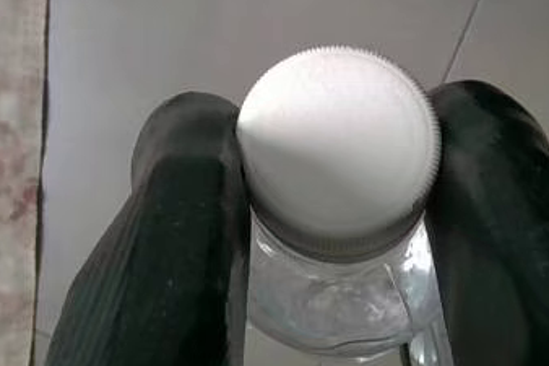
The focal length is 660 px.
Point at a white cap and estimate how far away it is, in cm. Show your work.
Position in the image: (338, 127)
Opposite edges: (321, 49), (363, 258)
Apparent span = sqrt((363 - 321)^2 + (258 - 49)^2) = 213 px
True span ≈ 2.8 cm
Depth = focal length * true span / apparent span = 660 * 2.8 / 213 = 8.7 cm
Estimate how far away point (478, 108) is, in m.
0.085
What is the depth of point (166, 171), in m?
0.071
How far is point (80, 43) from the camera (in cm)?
67.7
